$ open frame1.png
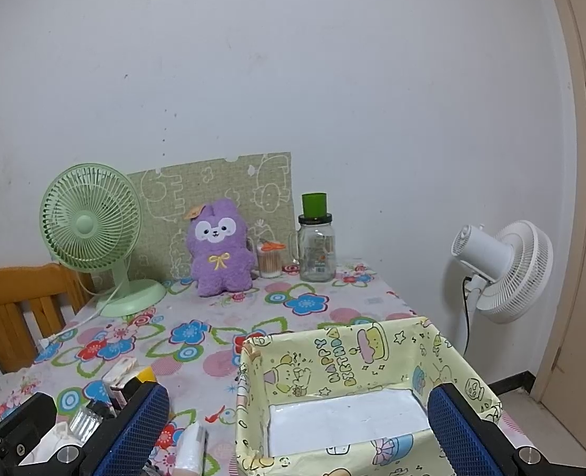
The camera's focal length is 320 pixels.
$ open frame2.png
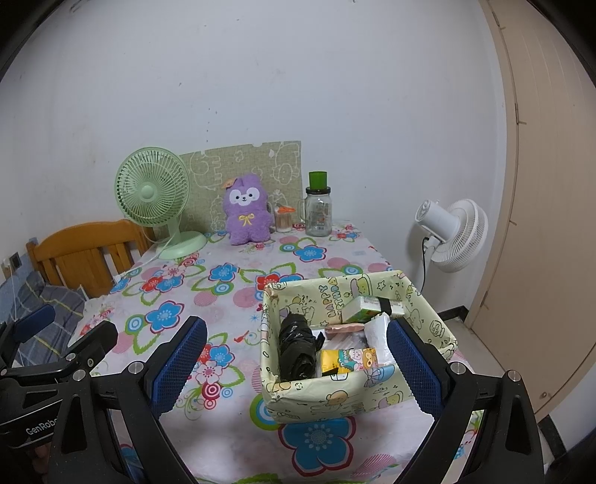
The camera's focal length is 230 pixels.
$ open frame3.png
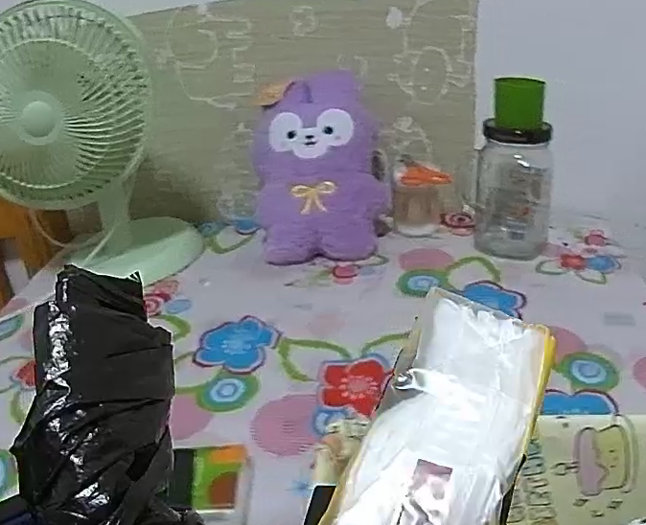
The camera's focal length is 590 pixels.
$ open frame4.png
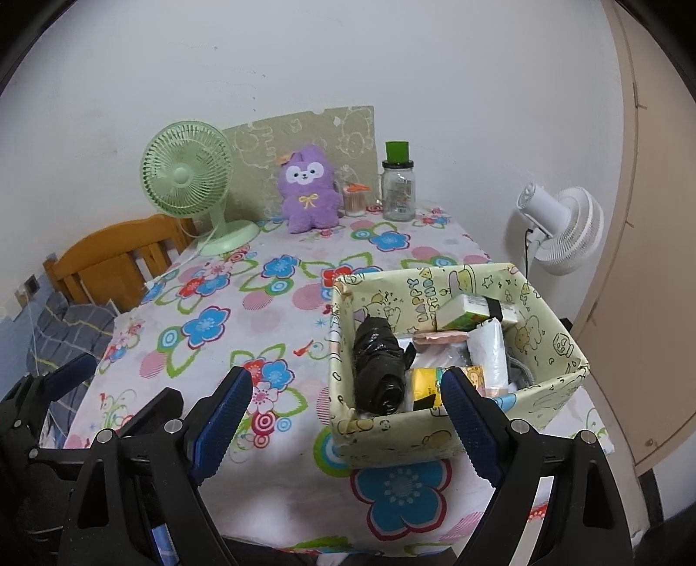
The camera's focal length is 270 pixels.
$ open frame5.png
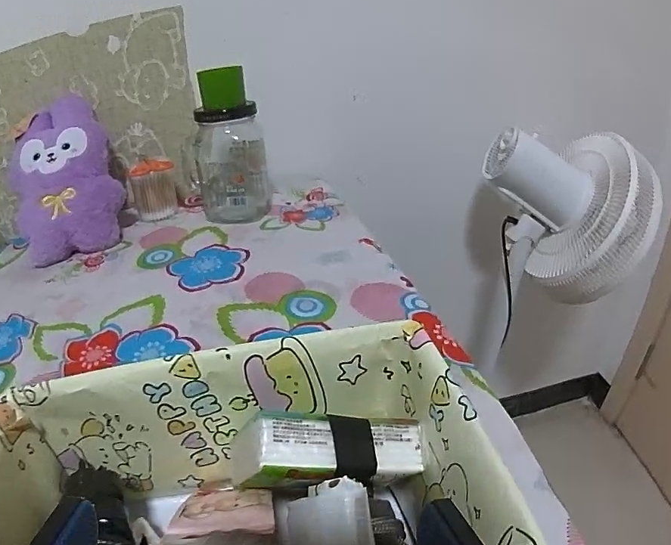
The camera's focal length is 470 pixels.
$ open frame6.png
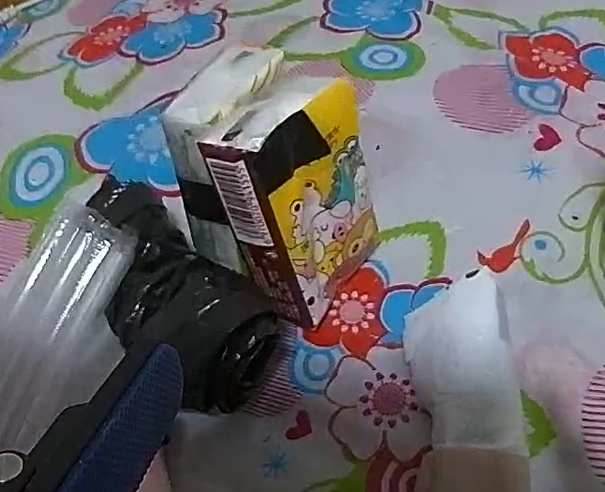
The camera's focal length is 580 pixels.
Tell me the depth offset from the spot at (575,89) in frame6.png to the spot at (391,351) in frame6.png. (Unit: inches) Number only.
-3.4

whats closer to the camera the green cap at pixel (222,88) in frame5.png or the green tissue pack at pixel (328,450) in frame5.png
green tissue pack

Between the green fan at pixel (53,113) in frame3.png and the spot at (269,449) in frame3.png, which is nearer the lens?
spot at (269,449) in frame3.png

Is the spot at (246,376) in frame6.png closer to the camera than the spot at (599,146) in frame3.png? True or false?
true

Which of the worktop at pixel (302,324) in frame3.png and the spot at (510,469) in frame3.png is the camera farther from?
worktop at pixel (302,324) in frame3.png

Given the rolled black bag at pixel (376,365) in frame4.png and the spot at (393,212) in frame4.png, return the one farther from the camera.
spot at (393,212) in frame4.png

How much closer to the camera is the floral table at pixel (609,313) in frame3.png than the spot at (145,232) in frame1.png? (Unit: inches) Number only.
10.5

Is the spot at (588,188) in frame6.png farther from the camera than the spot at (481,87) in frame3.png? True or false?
false

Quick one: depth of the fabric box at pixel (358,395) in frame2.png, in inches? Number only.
6.8

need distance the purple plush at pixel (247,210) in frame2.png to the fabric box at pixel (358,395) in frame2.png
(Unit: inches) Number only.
22.2

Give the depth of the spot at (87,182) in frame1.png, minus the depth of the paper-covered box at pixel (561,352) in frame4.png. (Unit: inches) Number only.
13.6

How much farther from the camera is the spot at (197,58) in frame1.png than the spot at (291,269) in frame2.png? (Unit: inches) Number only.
6.5

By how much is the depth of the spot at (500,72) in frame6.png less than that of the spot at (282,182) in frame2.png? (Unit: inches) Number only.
17.0

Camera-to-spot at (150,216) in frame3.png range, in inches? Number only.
31.1

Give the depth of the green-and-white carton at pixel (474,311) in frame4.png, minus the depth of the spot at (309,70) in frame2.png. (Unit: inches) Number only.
-13.5

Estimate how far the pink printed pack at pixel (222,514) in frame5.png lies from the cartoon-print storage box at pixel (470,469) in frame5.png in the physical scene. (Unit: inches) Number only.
3.8

